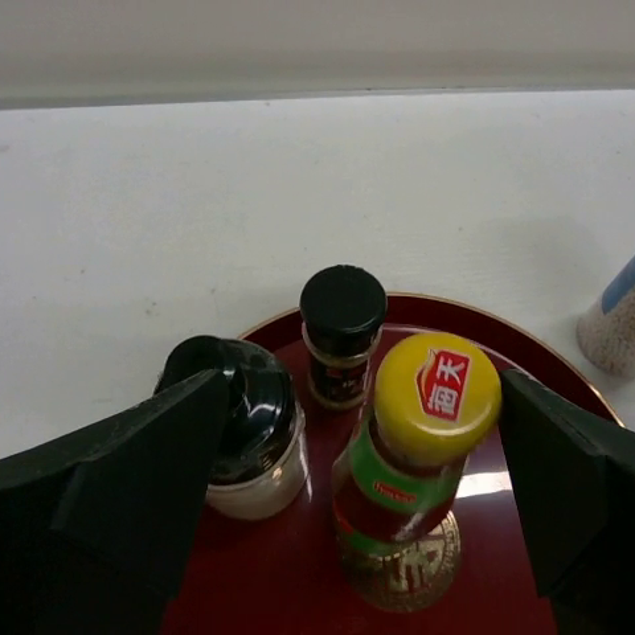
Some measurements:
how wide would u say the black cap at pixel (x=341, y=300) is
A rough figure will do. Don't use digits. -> Four centimetres.
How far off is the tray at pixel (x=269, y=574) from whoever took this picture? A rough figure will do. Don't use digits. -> Twenty-eight centimetres.
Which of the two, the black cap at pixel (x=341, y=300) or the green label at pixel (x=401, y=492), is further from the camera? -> The black cap.
